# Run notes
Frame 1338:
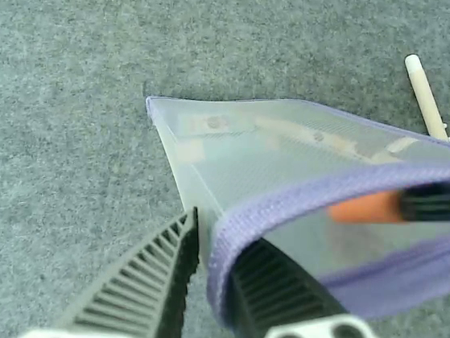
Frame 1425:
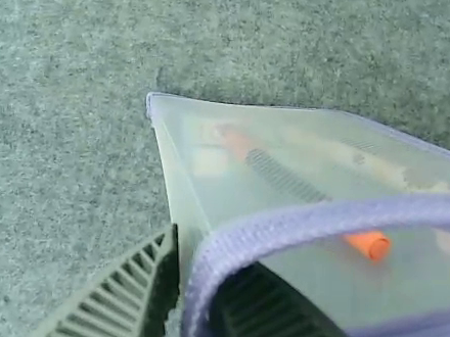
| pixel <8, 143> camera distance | 0.282 metres |
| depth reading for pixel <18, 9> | 0.292 metres |
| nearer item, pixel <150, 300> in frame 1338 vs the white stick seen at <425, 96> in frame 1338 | pixel <150, 300> in frame 1338 |
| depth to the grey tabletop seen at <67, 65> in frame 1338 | 0.293 metres |
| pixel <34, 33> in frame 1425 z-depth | 0.292 metres |
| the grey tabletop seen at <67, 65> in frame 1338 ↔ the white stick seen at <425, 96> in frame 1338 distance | 0.298 metres |
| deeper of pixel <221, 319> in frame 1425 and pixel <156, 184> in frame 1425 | pixel <156, 184> in frame 1425 |
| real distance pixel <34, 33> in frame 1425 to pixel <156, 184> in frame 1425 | 0.123 metres |
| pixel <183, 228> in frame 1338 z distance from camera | 0.124 metres |
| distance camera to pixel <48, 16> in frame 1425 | 0.294 metres |
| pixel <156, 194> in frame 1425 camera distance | 0.289 metres |
